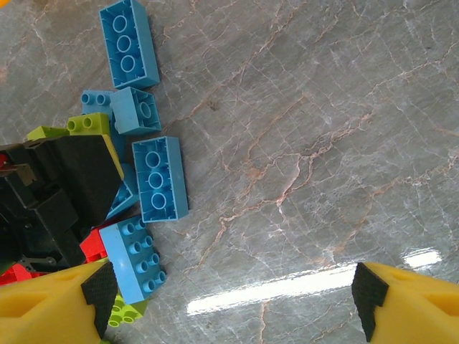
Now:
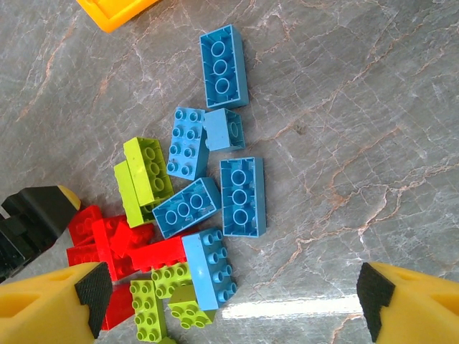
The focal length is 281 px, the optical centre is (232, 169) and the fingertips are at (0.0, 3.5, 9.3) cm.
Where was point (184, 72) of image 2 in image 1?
[91, 53]
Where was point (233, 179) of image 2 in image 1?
[147, 162]
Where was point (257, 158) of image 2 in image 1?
[170, 138]
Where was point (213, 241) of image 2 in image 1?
[134, 230]
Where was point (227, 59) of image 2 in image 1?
[131, 35]
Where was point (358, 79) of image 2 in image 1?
[264, 50]
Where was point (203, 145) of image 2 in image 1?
[114, 128]
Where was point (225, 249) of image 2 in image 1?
[150, 237]
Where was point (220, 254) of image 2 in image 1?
[144, 242]
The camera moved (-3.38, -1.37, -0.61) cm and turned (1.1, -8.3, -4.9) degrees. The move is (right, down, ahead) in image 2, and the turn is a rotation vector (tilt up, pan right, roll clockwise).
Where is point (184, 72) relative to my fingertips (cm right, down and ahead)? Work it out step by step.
Same point in image 1: (91, 53)
Lens distortion: small
With the camera's turn undone = (91, 53) rotated by (-1.1, 8.3, 4.9) degrees = (149, 56)
Disparity in x = 149 − 184 = -35 px
Pixels from centre = 149 − 232 = -83 px
Depth = (focal length × move right − pixels from centre × move ahead) ÷ disparity = (281 × (-3.38) − (-83) × (-0.61)) ÷ (-35) = (-949.78 − 50.63) ÷ (-35) = -1000.41 ÷ (-35) = 28.6 cm
Right of the camera = (x − centre x) × depth ÷ focal length = (184 − 232) × 28.6 ÷ 281 = -4.9 cm
Down from the camera = (y − centre y) × depth ÷ focal length = (72 − 169) × 28.6 ÷ 281 = -9.9 cm
Offset = (right, down, depth) − fingertips = (-4.9, -9.9, 28.6) − (0.0, 3.5, 9.3) = (-4.9, -13.4, 19.3) cm
Between the fingers? no
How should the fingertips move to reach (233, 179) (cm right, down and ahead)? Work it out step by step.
Same point in image 1: (147, 162)
Lens distortion: small
With the camera's turn undone = (147, 162) rotated by (-1.1, 8.3, 4.9) degrees = (190, 162)
Disparity in x = 190 − 233 = -43 px
Pixels from centre = 190 − 232 = -42 px
Depth = (focal length × move right − pixels from centre × move ahead) ÷ disparity = (281 × (-3.38) − (-42) × (-0.61)) ÷ (-43) = (-949.78 − 25.62) ÷ (-43) = -975.4 ÷ (-43) = 22.7 cm
Right of the camera = (x − centre x) × depth ÷ focal length = (233 − 232) × 22.7 ÷ 281 = 0.1 cm
Down from the camera = (y − centre y) × depth ÷ focal length = (179 − 169) × 22.7 ÷ 281 = 0.8 cm
Offset = (right, down, depth) − fingertips = (0.1, 0.8, 22.7) − (0.0, 3.5, 9.3) = (0.1, -2.7, 13.4) cm
Between the fingers? no
